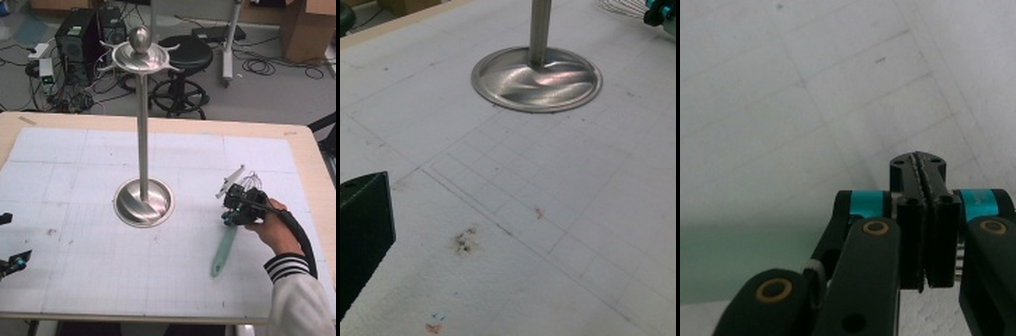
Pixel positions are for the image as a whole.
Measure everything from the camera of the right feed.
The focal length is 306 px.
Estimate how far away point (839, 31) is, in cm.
11.8
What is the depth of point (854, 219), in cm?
8.4
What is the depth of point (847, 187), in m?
0.118
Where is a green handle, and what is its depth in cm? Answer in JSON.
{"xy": [691, 266], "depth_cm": 11.1}
